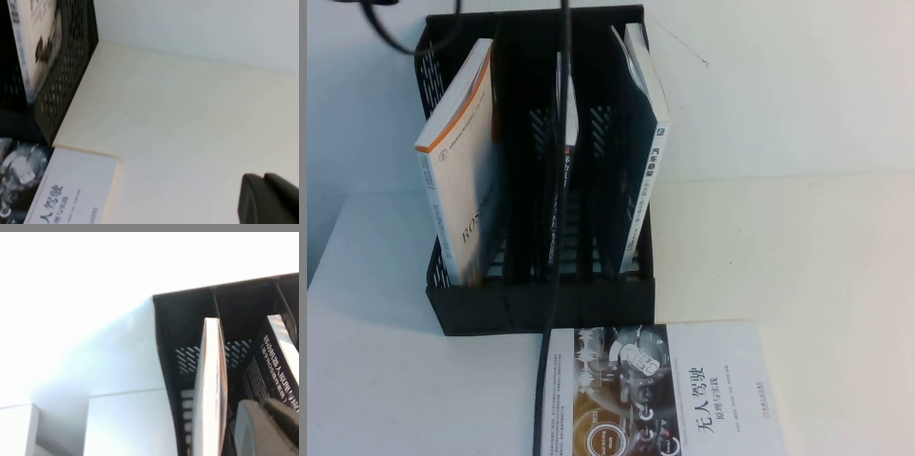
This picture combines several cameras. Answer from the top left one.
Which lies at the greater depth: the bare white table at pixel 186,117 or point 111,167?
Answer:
That would be the bare white table at pixel 186,117.
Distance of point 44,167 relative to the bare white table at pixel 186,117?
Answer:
I get 25.4 cm.
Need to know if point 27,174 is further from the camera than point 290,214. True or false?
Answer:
True
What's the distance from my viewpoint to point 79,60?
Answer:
Maybe 52.1 cm.
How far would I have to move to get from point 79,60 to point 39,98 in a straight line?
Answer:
Best guess: 15.0 cm.
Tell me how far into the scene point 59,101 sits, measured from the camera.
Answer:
The camera is 47.0 cm from point 59,101.
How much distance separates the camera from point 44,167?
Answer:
That's 43.8 cm.
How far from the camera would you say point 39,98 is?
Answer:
39.6 cm or so.
